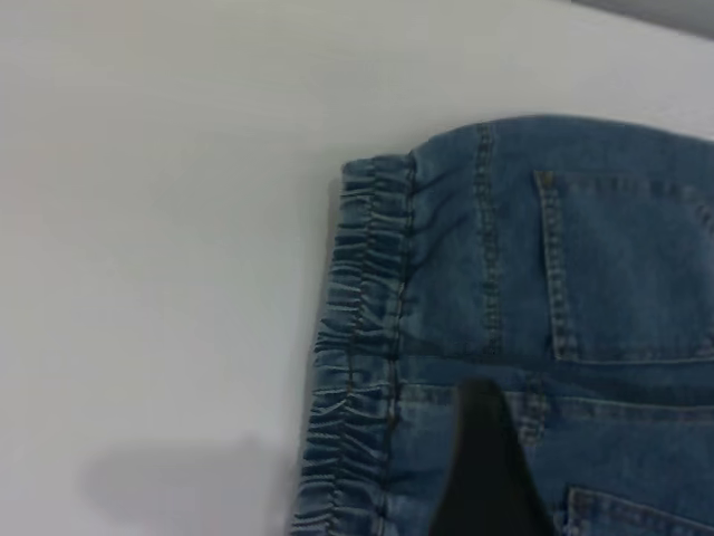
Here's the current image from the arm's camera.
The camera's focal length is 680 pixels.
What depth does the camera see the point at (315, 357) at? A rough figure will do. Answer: about 0.35 m
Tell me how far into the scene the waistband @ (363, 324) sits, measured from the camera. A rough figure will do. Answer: about 0.36 m
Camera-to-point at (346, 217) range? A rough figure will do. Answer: about 0.37 m
